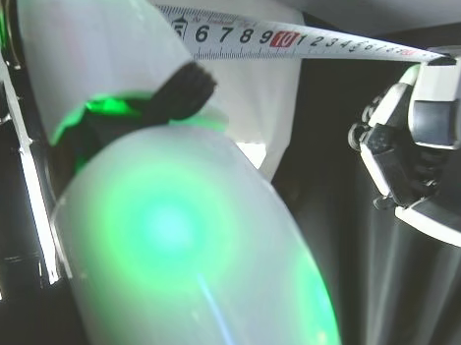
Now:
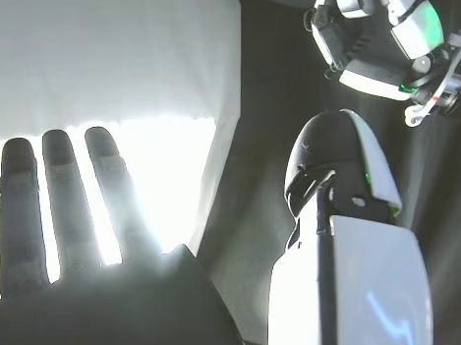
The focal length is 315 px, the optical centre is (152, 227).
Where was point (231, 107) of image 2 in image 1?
[281, 134]
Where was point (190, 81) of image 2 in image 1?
[247, 102]
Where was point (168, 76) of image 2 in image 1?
[227, 94]
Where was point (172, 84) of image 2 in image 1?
[229, 103]
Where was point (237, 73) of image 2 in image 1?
[292, 98]
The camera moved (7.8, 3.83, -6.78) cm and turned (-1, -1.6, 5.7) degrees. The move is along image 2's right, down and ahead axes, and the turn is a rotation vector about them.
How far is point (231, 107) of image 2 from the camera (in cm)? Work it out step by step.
Match in image 1: (281, 134)
Lens distortion: small
With the camera's turn undone = (281, 134) rotated by (1, 1.6, -5.7) degrees = (282, 114)
Disparity in x = 282 − 231 = 51 px
Pixels from centre = 282 − 152 = 130 px
Depth = (focal length × move right − pixels from centre × move ahead) / disparity = (315 × 7.8 − 130 × (-6.78)) / 51 = (2457 − (-881.4)) / 51 = 3338.4 / 51 = 65.5 cm
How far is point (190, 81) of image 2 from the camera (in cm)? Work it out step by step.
Match in image 1: (247, 102)
Lens distortion: small
With the camera's turn undone = (247, 102) rotated by (1, 1.6, -5.7) degrees = (244, 85)
Disparity in x = 244 − 190 = 54 px
Pixels from centre = 244 − 152 = 92 px
Depth = (focal length × move right − pixels from centre × move ahead) / disparity = (315 × 7.8 − 92 × (-6.78)) / 54 = (2457 − (-623.76)) / 54 = 3080.76 / 54 = 57.1 cm
